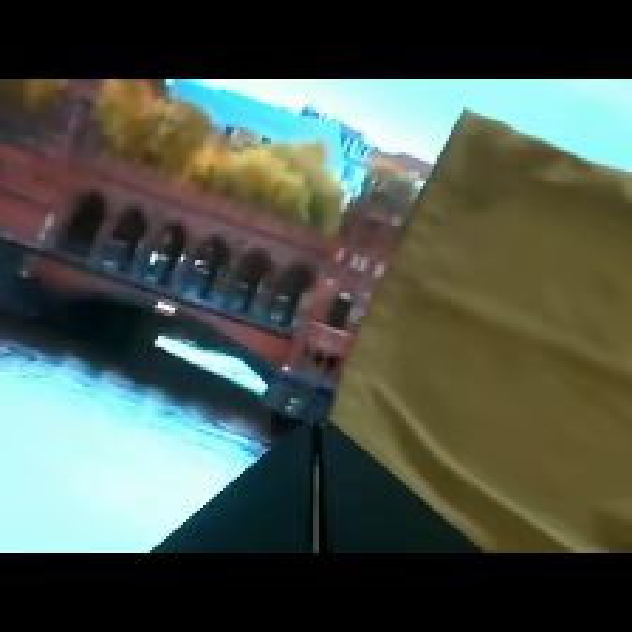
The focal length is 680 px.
If I drew a straight line from point (365,100) to point (512,294), how long would it be (m)? No need to be exact. Answer: about 0.15 m
If I drew a straight line from point (57,317) to point (94,207), how long would it be (m)? No need to be exact. Answer: about 0.08 m
If I drew a straight line from point (483,181) to point (49,94), how long would it be (m)? No need to be exact. Answer: about 0.29 m
From where this photo was taken, how far away is point (122,339) (m)? No need to be exact. Answer: about 0.44 m
Estimate the distance from the camera to point (365,100). Answer in m. No need to be exact. Answer: about 0.43 m
Give the depth of point (57,317) relative to the camera. Answer in m. No need to be exact. Answer: about 0.44 m
Estimate depth: point (483,181). Answer in m. No need to be exact. Answer: about 0.43 m
